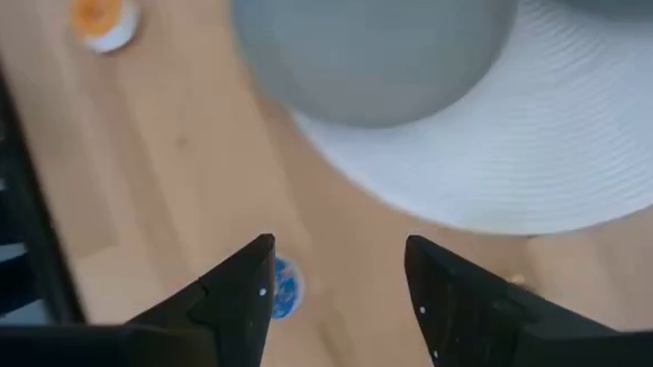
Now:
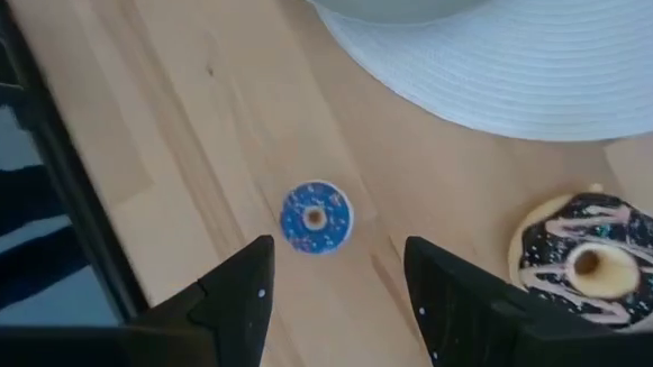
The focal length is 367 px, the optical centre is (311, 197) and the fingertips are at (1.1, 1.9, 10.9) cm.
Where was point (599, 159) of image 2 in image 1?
[523, 252]
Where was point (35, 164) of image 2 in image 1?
out of view
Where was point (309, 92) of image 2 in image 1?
[271, 173]
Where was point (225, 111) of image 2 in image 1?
[192, 181]
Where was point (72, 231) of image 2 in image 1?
[27, 265]
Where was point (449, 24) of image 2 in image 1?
[401, 129]
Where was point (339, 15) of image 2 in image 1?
[307, 116]
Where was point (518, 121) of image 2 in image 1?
[457, 213]
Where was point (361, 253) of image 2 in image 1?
[307, 323]
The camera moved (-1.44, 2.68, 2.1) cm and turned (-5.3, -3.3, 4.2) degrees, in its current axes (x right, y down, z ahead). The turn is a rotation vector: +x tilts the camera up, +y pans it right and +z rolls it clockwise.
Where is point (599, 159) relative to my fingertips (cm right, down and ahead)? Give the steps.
Match in image 1: (523, 252)
Lens distortion: small
Corrected for the turn = (523, 252) rotated by (5.3, 3.3, -4.2) degrees = (553, 202)
Parallax in x = 553 - 599 = -46 px
Pixels from centre = 553 - 311 = 242 px
Depth = (focal length * move right - pixels from centre * move ahead) / parallax = (367 * (-1.44) - 242 * 2.1) / (-46) = (-528.48 - 508.2) / (-46) = -1036.68 / (-46) = 22.5 cm
Right of the camera: about 17.9 cm
Down from the camera: about -2.4 cm
From the fingertips = (right, down, depth) - fingertips = (17.9, -2.4, 22.5) - (1.1, 1.9, 10.9) = (16.8, -4.3, 11.6) cm
Between the fingers? no
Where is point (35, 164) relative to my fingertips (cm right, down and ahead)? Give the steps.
Match in image 1: out of view, so can't triangulate
Depth: about 26.4 cm
Right of the camera: about -20.1 cm
Down from the camera: about -2.4 cm
From the fingertips = (right, down, depth) - fingertips = (-20.1, -2.4, 26.4) - (1.1, 1.9, 10.9) = (-21.2, -4.3, 15.5) cm
Between the fingers? no
